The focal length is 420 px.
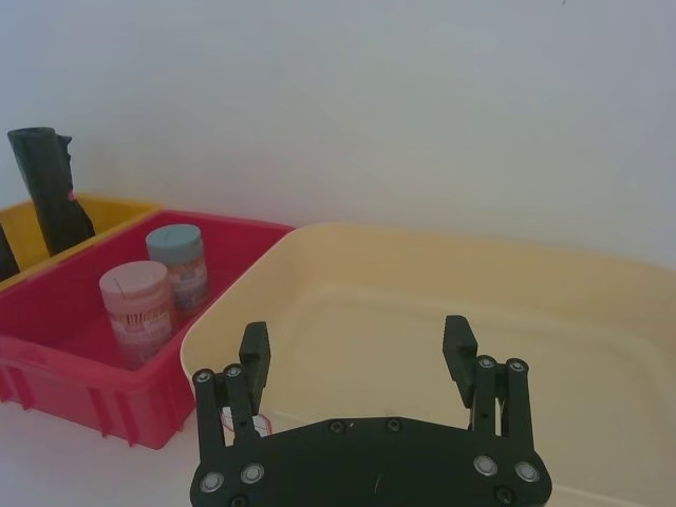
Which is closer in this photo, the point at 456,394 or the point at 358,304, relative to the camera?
the point at 456,394

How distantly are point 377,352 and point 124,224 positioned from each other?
0.301m

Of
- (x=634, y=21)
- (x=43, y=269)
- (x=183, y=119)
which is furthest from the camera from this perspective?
(x=183, y=119)

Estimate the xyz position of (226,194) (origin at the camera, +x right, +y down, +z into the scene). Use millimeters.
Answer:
(-135, -69, 494)

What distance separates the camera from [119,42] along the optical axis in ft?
1.458

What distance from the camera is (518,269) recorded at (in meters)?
0.378

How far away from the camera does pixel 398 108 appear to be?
0.385 meters

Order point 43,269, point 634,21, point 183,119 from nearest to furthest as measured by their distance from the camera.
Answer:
point 634,21 < point 43,269 < point 183,119

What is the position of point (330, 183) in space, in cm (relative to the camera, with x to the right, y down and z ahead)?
(-1.0, -7.5, 44.4)

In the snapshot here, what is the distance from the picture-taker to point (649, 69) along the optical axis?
308 mm

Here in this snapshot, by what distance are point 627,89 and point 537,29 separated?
0.084 m

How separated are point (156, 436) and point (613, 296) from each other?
14.94 inches

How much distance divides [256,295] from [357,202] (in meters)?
0.155

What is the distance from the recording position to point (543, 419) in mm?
302

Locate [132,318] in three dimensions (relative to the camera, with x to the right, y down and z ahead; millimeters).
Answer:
(-157, 50, 313)

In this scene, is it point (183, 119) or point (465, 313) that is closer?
point (465, 313)

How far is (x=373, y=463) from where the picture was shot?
10.5cm

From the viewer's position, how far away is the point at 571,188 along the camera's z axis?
360 millimetres

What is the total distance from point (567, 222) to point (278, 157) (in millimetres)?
294

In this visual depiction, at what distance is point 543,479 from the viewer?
0.100m

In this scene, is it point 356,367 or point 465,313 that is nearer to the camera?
point 356,367

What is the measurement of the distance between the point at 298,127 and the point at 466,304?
248 millimetres

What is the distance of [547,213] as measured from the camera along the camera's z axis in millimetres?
377
